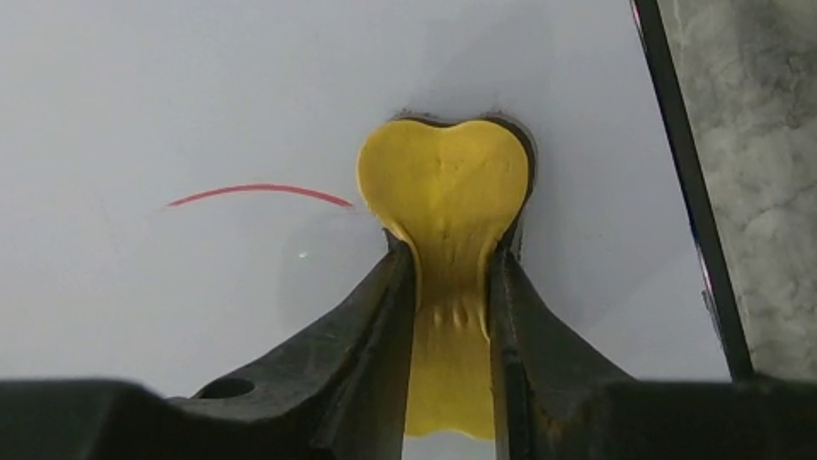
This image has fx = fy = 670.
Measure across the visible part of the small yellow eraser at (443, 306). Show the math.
True span: about 6.8 cm
Opposite edges: (443, 128), (443, 430)
Span in pixels = 430 - 128 = 302 px
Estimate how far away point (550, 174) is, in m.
0.16
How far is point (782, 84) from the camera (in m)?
0.15
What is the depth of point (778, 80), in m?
0.15
